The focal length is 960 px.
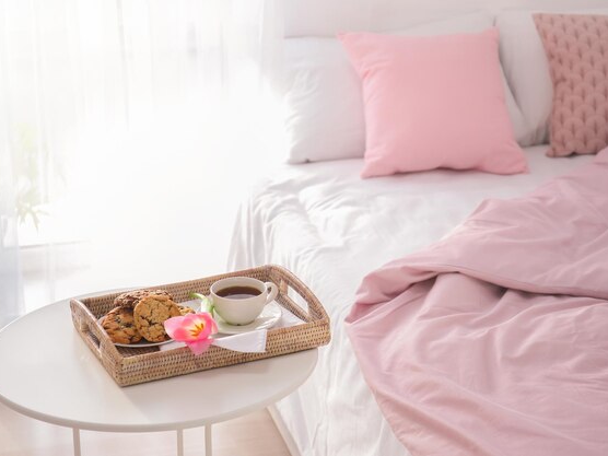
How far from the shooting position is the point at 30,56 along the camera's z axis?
97.5 inches

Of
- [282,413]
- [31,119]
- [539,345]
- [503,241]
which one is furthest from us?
[31,119]

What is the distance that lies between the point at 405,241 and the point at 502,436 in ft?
2.67

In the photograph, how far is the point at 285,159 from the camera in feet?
8.59

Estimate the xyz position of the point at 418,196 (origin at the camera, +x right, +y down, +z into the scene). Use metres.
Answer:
(0.27, -0.08, 2.29)

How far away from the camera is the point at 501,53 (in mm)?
2727

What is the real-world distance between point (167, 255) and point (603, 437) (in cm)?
179

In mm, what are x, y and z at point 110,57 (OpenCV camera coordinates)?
(-515, -455, 2570)

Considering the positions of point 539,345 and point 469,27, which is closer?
point 539,345

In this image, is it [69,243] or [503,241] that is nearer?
[503,241]

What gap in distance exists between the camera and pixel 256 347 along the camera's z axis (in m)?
1.44

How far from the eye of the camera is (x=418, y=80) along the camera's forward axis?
2.44m

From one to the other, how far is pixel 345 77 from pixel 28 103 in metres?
0.83

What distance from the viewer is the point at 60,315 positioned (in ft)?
5.44

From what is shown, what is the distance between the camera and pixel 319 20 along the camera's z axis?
9.03 ft

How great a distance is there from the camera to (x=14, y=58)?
247cm

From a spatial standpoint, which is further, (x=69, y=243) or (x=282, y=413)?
(x=69, y=243)

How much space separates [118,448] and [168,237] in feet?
2.42

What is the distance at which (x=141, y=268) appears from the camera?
2787 mm

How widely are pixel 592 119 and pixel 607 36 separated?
0.23m

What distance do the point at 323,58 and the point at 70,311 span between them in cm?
121

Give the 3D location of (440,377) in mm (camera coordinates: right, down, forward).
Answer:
(197, 217, 1396)

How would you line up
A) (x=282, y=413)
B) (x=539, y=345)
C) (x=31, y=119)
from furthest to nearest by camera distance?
(x=31, y=119) → (x=282, y=413) → (x=539, y=345)
